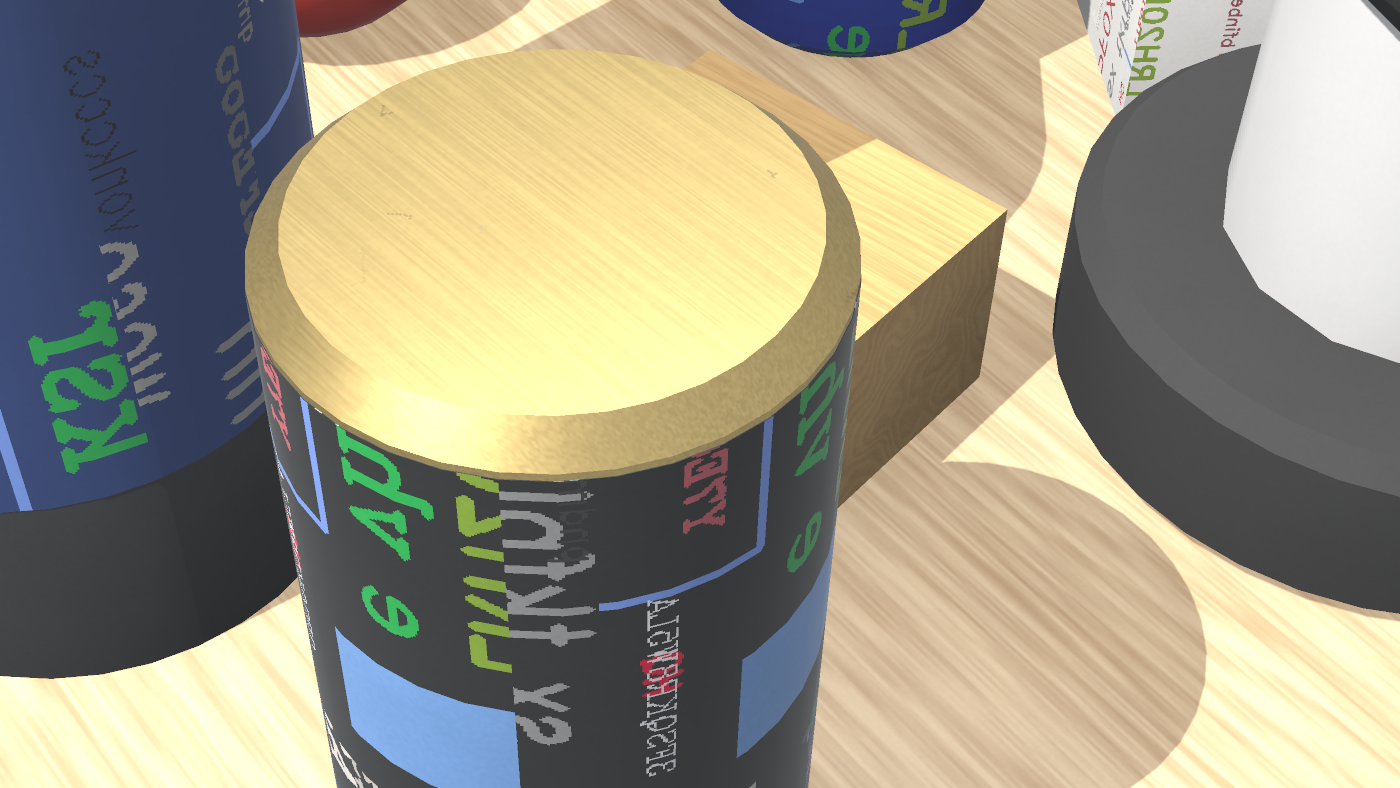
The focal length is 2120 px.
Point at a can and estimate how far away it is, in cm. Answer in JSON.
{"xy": [560, 424], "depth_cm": 20.5}
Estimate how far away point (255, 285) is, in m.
0.221
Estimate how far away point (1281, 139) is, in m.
0.331
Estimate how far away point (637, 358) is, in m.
0.210
